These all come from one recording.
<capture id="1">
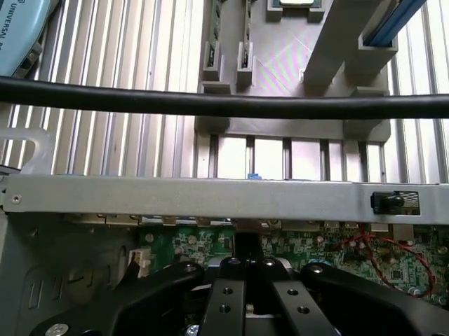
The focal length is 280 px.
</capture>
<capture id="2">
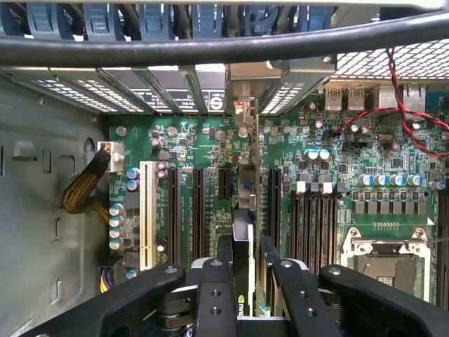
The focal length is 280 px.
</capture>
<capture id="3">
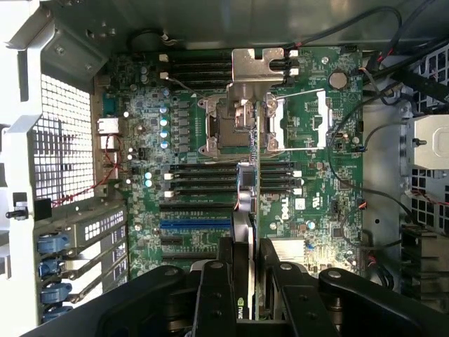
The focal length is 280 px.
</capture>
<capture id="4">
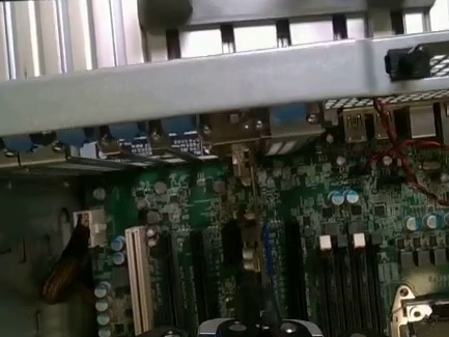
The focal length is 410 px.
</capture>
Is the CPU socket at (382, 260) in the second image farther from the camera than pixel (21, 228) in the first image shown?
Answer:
yes
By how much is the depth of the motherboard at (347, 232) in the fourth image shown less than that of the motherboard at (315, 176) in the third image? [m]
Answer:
0.062 m
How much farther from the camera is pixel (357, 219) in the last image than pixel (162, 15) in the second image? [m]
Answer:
0.162 m
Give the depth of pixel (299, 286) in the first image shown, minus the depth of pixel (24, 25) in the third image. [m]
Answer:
-0.090 m
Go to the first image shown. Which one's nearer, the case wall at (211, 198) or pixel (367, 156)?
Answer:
the case wall at (211, 198)
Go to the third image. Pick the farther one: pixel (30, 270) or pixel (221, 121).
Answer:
pixel (221, 121)
